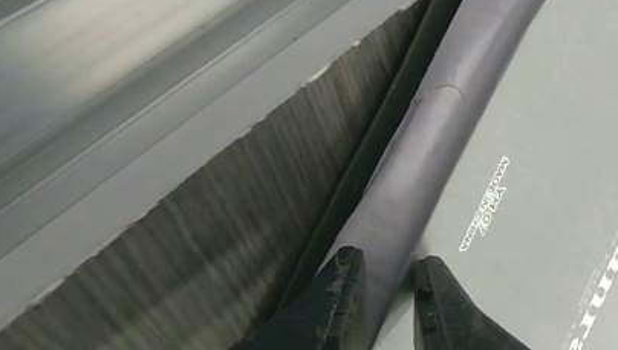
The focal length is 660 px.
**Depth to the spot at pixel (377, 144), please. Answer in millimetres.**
171 millimetres

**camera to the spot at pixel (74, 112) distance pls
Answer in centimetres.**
13.6 centimetres

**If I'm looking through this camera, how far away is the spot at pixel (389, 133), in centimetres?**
17.2 centimetres

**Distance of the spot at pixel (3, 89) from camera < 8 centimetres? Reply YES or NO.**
NO

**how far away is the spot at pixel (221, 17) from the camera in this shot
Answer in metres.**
0.152 metres

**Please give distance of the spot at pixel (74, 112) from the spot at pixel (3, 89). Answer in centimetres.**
1.3 centimetres

